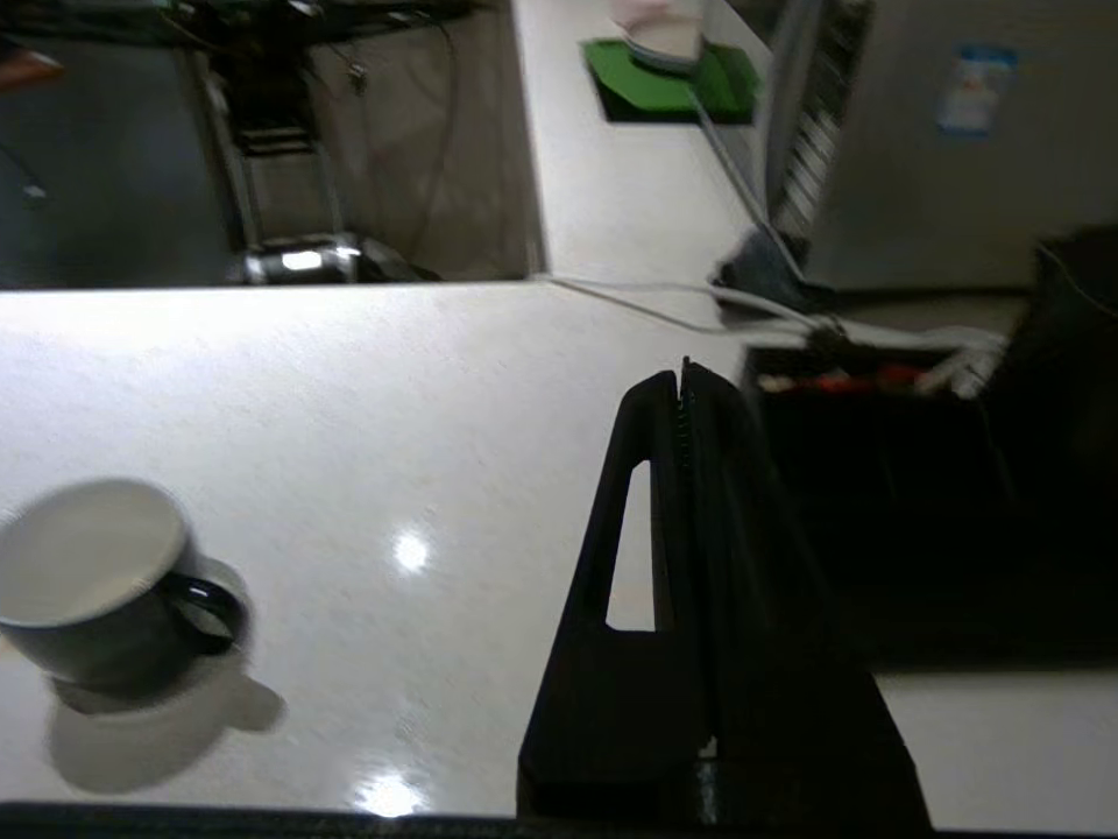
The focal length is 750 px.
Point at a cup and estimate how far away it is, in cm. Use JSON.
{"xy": [90, 592], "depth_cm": 34.7}
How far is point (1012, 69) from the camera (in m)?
0.57
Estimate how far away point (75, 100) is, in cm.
150.3
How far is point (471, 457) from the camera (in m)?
0.55
